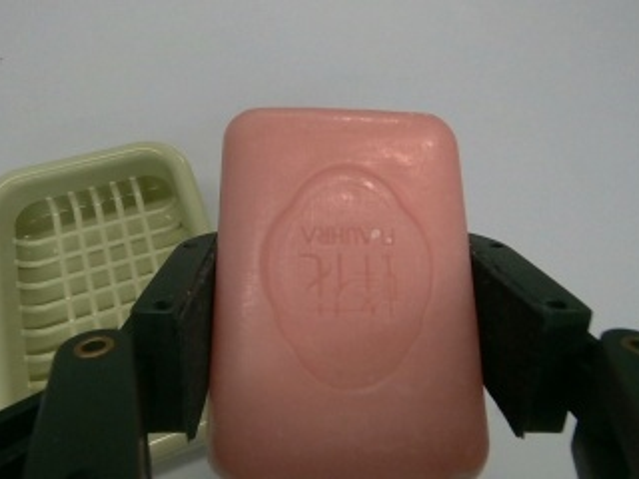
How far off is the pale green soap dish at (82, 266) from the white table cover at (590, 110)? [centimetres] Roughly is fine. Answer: 30 centimetres
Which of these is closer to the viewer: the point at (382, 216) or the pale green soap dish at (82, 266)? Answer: the point at (382, 216)
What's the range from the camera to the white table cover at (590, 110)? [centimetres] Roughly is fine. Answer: 27 centimetres
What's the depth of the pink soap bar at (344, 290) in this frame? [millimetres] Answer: 71 millimetres
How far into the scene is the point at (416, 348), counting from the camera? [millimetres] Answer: 71 millimetres
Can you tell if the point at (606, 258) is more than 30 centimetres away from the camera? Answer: no
